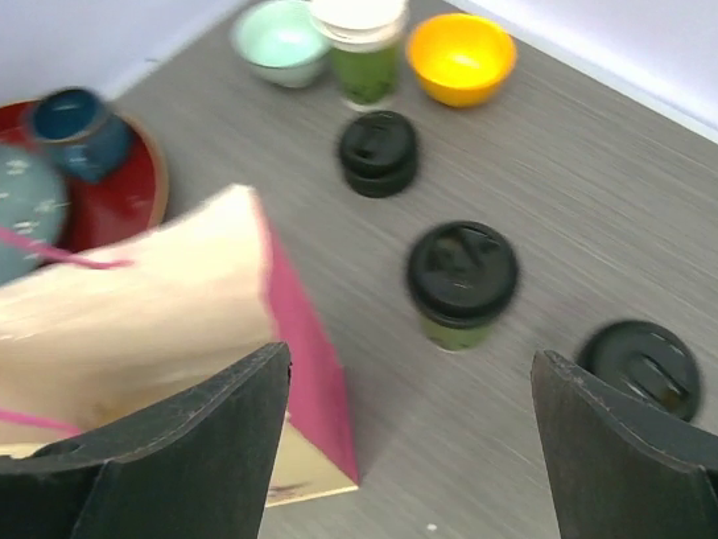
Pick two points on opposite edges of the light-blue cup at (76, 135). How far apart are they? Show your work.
True size ≈ 7.9 cm
Edges: (51, 161), (107, 105)
Size in pixels = sqrt((107 - 51)^2 + (161 - 105)^2) = 79 px
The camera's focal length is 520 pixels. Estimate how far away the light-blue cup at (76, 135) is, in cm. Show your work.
Depth = focal length * true size / size in pixels = 520 * 7.9 / 79 = 52.0 cm
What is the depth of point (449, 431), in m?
0.45
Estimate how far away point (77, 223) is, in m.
0.54
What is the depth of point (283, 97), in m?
0.61
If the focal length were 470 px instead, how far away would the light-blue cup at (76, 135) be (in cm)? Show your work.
Depth = focal length * true size / size in pixels = 470 * 7.9 / 79 = 47.0 cm
